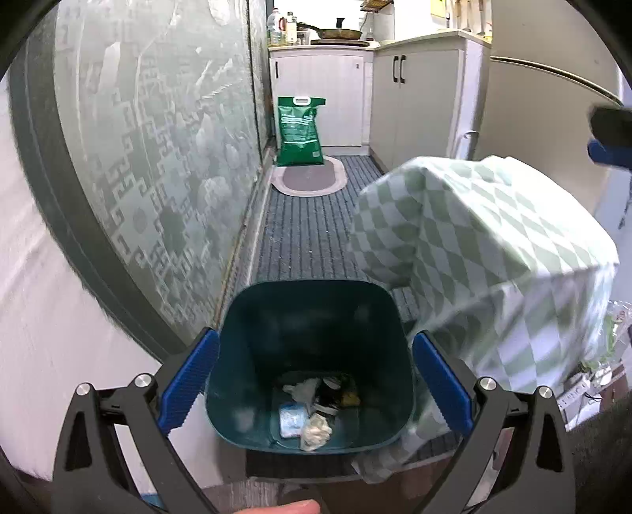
Depth to the green bag @ (300, 131), please. Measure in inches.
About 48.0 inches.
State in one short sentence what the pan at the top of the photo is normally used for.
It is normally used for cooking food on a stove.
What's the distance from my viewpoint to the dark green trash bin @ (312, 356) (inches)?
About 17.1 inches.
Estimate how far from the lens the oval rug @ (310, 180) is. Measure in inches.
About 46.1 inches.
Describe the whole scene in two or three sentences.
A dark green bin with some crumpled litter in it sits between the two blue-padded jaws of a gripper. To its right is something draped in a green-and-white checked cloth, and to its left is a patterned glass panel. Beyond them, a narrow floor leads to white cabinets, with a green bag standing by an oval mat.
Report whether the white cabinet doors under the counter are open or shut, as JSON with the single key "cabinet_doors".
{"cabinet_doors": "shut"}
